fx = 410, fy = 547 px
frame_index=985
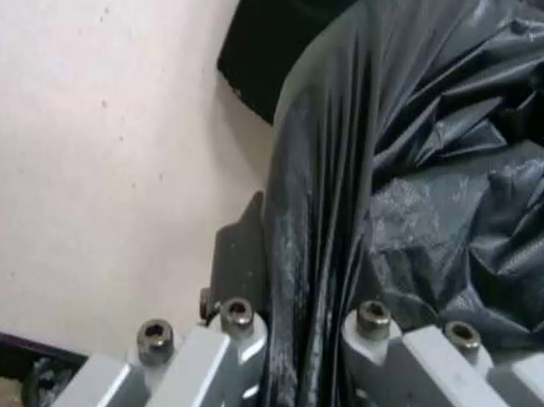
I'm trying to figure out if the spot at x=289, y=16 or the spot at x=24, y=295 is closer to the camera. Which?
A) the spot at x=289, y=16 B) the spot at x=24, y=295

A

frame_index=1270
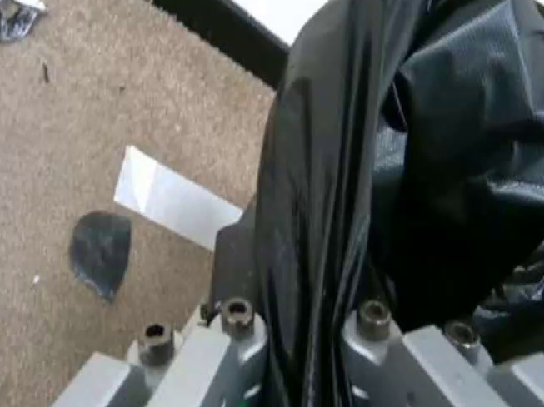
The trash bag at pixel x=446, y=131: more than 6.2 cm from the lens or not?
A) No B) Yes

B

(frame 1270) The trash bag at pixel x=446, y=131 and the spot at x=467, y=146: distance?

1.0 cm.

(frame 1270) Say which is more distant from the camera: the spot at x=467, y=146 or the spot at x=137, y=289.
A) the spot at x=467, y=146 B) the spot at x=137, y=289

B

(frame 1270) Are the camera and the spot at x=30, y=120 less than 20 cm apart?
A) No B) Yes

A

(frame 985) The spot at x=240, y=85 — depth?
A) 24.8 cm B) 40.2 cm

B

